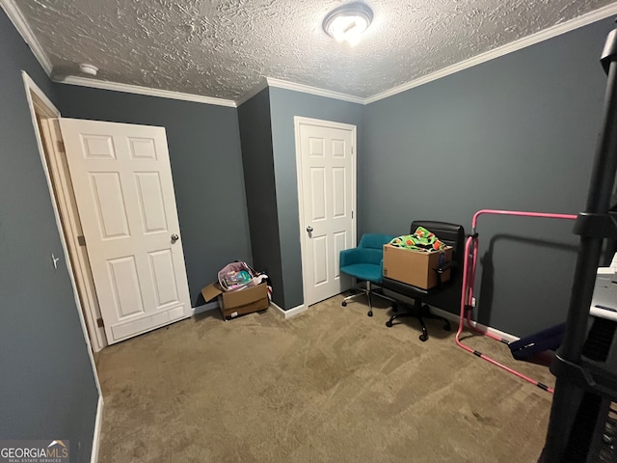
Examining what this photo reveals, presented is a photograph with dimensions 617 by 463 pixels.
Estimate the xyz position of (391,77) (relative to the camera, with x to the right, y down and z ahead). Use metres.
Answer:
(0.82, -1.51, 2.44)

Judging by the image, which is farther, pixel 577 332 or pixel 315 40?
pixel 315 40

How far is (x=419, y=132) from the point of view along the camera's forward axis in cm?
259

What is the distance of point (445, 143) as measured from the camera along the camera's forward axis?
241 centimetres

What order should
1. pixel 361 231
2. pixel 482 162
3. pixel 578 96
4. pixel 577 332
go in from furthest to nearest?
pixel 361 231 > pixel 482 162 > pixel 578 96 > pixel 577 332

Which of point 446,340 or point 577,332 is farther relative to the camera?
point 446,340

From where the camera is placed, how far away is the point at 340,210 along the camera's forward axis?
3104 millimetres

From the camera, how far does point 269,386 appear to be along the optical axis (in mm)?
1835

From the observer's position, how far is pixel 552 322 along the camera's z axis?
6.40 ft

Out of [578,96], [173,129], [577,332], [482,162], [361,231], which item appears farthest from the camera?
[361,231]

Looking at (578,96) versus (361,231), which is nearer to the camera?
(578,96)

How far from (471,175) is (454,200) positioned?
27 cm

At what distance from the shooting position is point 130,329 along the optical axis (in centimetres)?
249

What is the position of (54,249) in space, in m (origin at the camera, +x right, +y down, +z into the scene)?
(-1.48, 0.10, 1.44)

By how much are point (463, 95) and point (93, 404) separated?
3.67 metres

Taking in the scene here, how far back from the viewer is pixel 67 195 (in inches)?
83.6

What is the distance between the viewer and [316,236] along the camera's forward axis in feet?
9.61

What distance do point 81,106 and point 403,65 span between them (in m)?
2.88

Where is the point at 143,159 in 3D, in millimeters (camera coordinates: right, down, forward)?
(-1602, -696, 2400)

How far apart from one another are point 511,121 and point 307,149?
1785mm

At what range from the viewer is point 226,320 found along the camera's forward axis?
2744 millimetres

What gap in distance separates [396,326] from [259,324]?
1415mm

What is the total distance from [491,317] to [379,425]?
1.51 m
